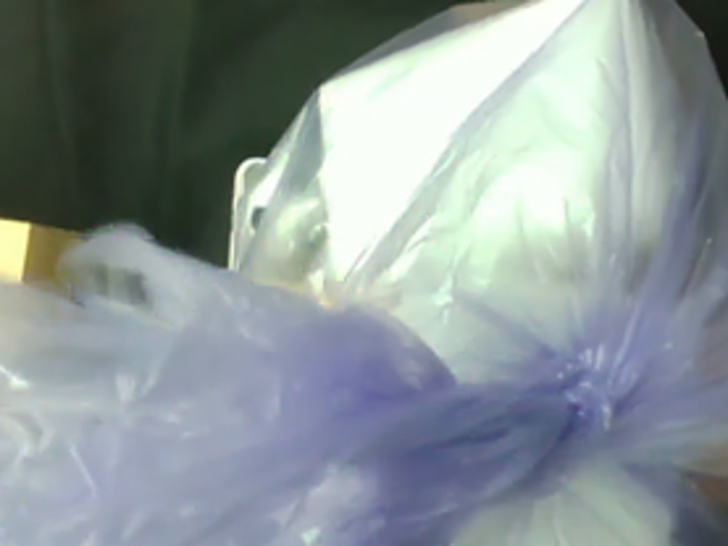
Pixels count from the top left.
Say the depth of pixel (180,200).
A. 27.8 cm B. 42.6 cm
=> B.
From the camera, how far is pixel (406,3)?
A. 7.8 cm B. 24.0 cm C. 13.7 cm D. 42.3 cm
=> D.
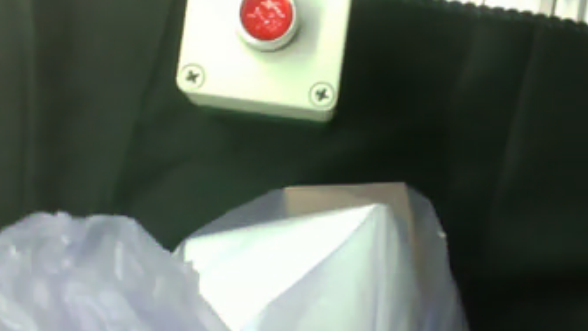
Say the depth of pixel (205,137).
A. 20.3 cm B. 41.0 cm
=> B.
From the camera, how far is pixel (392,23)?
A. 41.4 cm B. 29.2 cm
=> A.
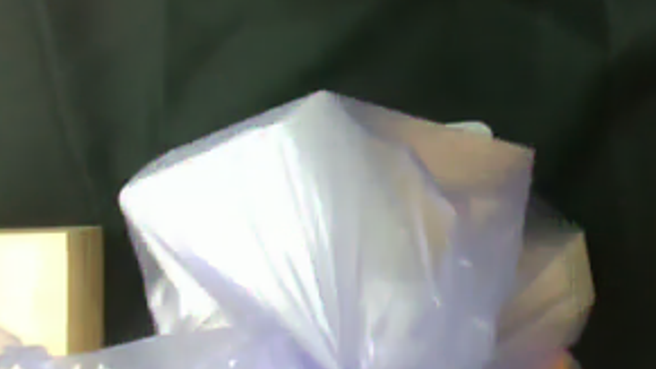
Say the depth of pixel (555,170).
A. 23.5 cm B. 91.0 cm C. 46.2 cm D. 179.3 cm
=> C.
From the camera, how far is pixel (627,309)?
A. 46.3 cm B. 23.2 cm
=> A.
